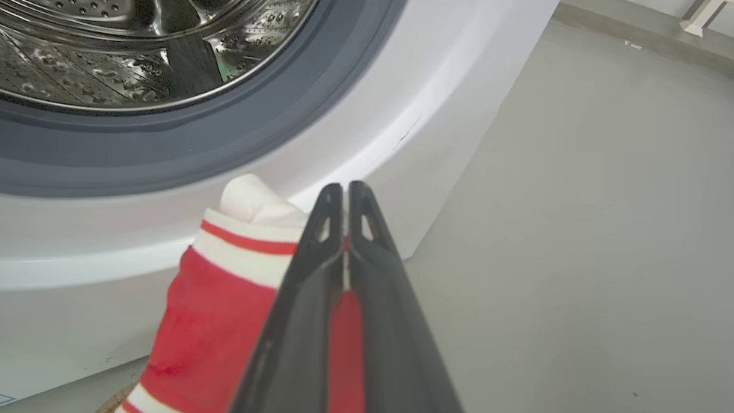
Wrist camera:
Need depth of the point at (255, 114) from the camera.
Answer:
Approx. 28.2 centimetres
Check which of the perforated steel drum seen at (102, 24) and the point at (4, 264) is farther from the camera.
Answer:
The perforated steel drum seen at (102, 24)
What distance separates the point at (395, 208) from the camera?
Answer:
Approx. 43.3 centimetres
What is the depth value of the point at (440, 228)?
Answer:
Approx. 68.7 centimetres
